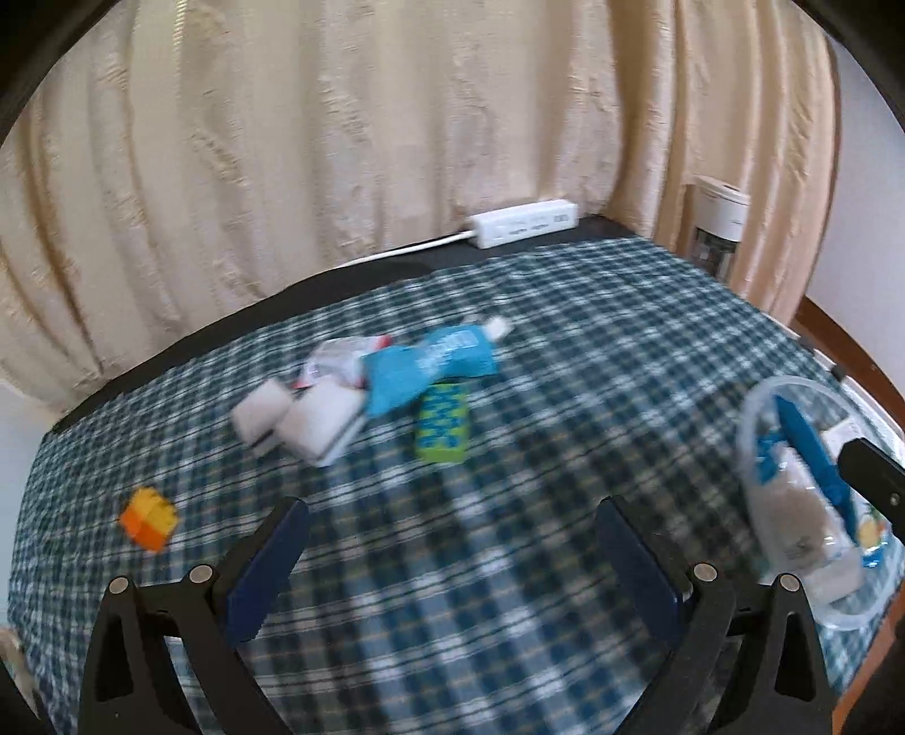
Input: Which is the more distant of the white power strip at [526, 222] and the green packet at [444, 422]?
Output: white power strip
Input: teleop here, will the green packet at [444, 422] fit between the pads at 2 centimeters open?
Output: No
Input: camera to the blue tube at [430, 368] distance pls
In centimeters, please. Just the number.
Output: 24.4
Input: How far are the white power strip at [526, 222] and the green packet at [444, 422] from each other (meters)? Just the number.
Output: 0.367
